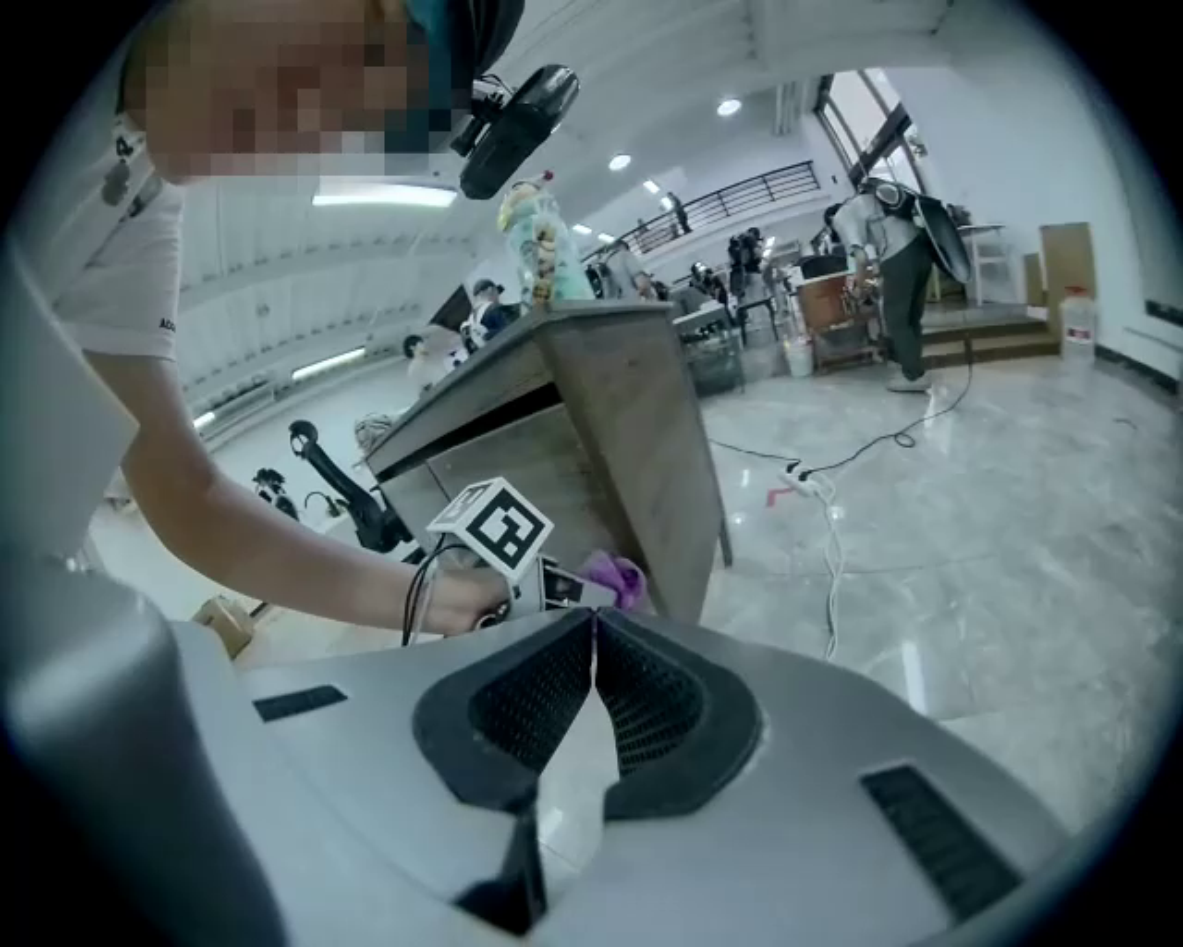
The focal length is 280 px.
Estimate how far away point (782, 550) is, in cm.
74.2
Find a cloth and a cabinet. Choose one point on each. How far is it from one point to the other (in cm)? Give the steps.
Cloth: at (620, 579), depth ~ 29.8 cm
Cabinet: at (610, 446), depth ~ 28.9 cm
Difference across the image ~ 14.6 cm
Depth difference = 29.8 - 28.9 = 0.9 cm
Total distance = sqrt(difference across the image**2 + depth difference**2) = sqrt(14.6**2 + 0.9**2) = 14.6 cm
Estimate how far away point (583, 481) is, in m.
0.31
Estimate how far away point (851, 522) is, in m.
0.68
